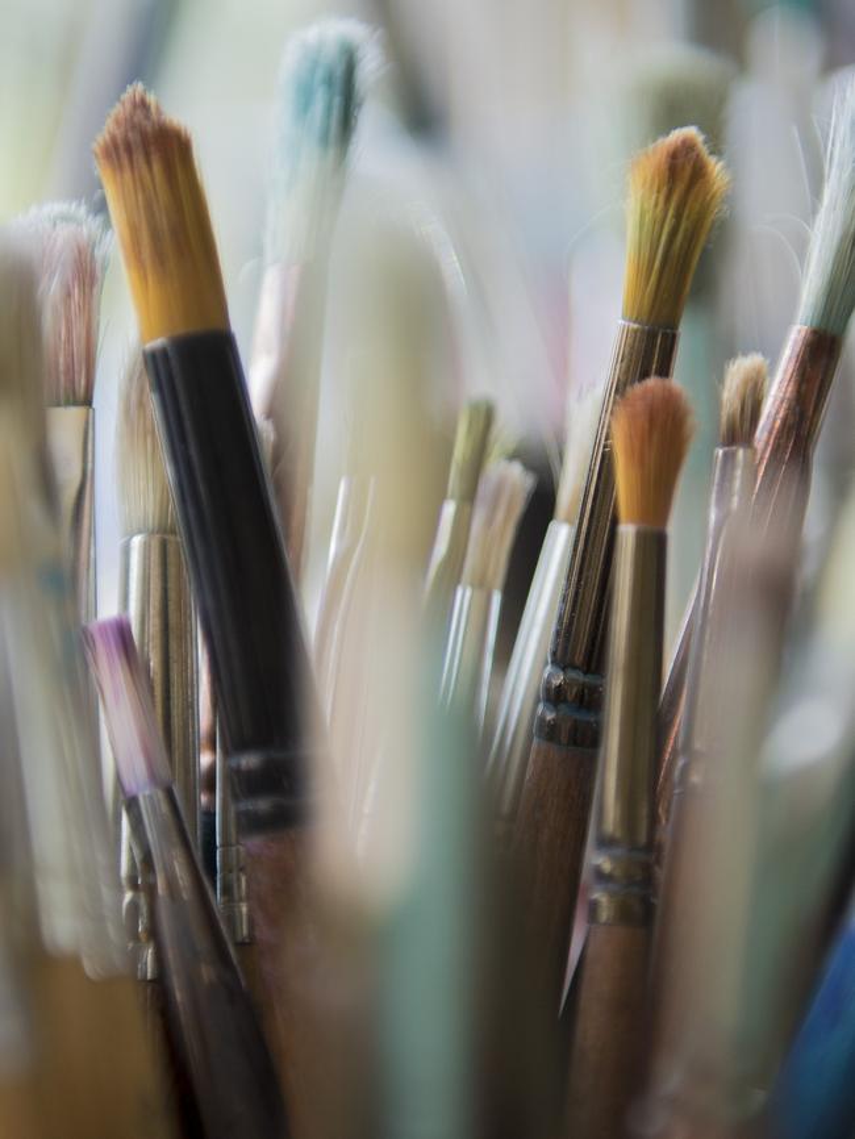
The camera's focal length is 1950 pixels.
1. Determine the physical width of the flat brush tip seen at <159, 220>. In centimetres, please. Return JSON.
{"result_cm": 1.0}
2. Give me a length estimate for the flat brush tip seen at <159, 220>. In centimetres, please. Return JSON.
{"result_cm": 2.7}
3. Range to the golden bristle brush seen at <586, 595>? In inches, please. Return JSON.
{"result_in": 9.4}
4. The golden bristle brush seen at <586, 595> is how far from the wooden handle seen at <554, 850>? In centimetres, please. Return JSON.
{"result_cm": 3.1}
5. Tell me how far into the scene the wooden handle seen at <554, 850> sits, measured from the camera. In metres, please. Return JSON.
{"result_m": 0.233}
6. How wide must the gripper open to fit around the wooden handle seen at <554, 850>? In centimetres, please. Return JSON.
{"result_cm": 0.8}
